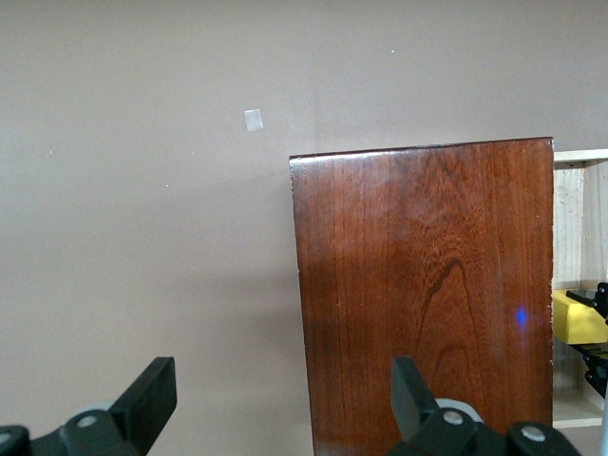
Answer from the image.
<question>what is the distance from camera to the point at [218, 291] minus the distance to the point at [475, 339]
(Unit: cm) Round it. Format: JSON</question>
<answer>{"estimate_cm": 20}</answer>
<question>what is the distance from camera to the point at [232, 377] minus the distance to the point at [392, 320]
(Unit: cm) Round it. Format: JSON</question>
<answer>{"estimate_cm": 22}</answer>
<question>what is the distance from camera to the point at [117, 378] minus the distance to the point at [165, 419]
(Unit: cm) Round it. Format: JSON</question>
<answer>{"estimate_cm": 45}</answer>
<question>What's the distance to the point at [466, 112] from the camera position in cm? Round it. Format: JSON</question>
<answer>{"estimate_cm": 55}</answer>
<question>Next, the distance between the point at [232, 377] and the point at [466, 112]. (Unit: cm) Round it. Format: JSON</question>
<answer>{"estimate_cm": 55}</answer>
